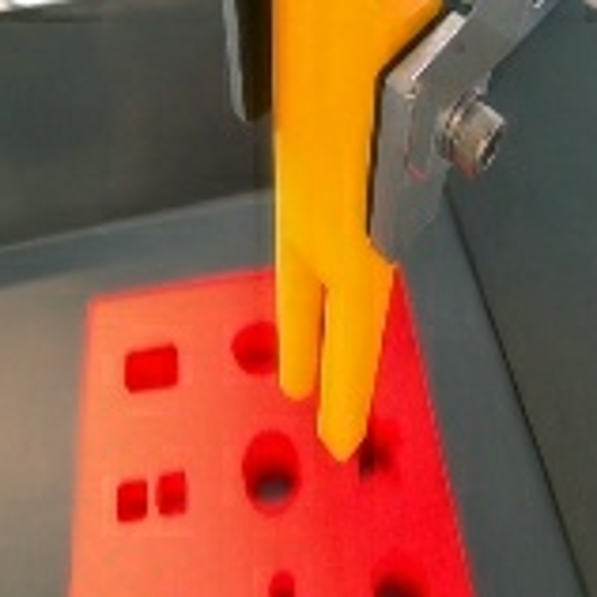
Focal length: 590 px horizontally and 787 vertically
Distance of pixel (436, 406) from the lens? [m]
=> 0.447
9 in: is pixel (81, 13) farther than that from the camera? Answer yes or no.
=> yes
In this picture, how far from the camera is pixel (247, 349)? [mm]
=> 427
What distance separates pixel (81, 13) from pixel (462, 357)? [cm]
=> 34.9
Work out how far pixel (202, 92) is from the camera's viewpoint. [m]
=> 0.480
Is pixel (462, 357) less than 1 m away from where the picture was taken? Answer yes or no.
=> yes
